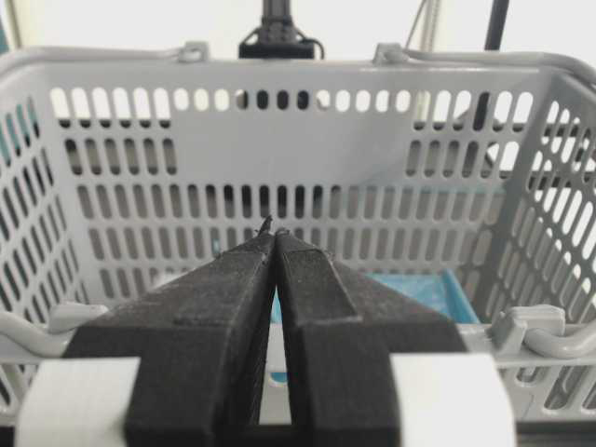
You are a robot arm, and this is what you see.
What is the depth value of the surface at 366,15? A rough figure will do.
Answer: 95cm
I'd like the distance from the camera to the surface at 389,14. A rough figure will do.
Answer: 95cm
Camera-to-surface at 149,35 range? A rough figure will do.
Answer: 98cm
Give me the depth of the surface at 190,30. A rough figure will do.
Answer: 97cm
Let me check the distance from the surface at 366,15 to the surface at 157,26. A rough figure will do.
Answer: 34cm
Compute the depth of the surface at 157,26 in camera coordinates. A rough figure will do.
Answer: 97cm
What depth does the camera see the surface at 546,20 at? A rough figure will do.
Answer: 101cm
